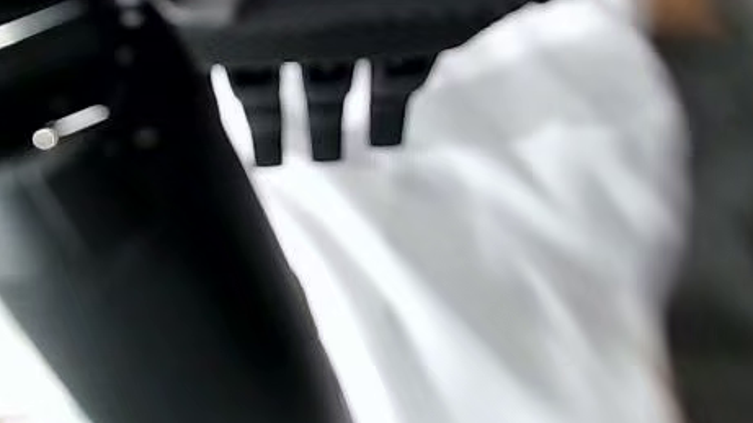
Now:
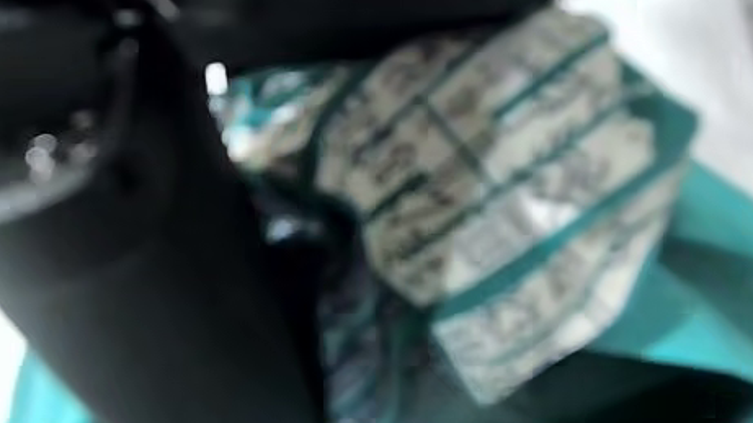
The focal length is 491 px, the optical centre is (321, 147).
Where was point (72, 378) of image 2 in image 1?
on the gripper
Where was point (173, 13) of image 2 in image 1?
on the gripper
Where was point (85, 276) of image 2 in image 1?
on the gripper
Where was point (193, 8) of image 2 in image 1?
on the gripper
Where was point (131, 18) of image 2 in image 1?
on the gripper
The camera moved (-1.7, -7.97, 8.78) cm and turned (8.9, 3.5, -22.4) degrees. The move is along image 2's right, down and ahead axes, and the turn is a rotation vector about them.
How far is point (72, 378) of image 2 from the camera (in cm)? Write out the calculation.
In image 1: it moves with the camera, so can't triangulate
Depth by eye ≈ 8.1 cm
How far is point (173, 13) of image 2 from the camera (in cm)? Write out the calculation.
In image 1: it moves with the camera, so can't triangulate
Depth by eye ≈ 6.7 cm
